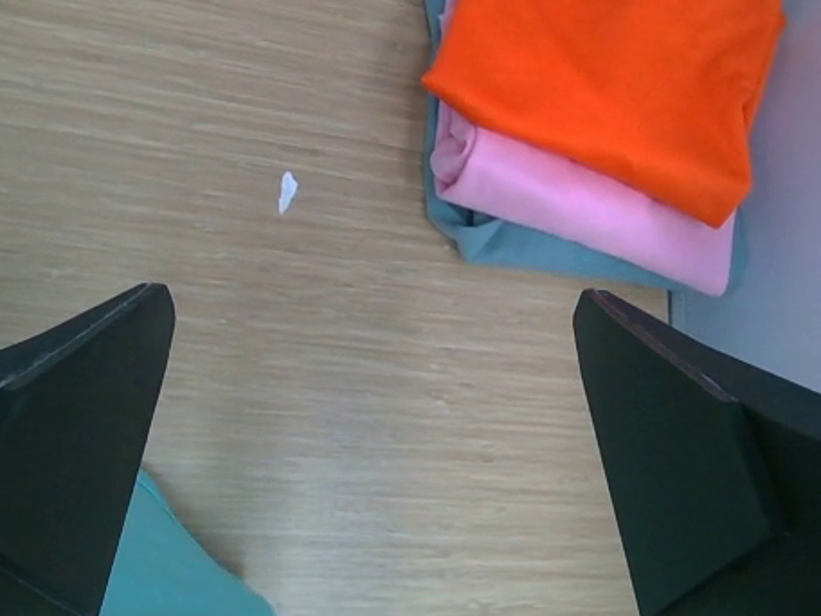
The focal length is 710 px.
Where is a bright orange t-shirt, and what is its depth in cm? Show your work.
Location: (620, 58)
Opposite edges: (449, 32), (756, 102)
Apparent size = sqrt((756 - 449)^2 + (102 - 32)^2) = 315 px
True size: about 21.3 cm
Depth = focal length * true size / apparent size = 710 * 21.3 / 315 = 48.0 cm
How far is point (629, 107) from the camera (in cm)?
44.1
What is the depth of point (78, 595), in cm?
10.7
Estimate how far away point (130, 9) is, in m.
0.47
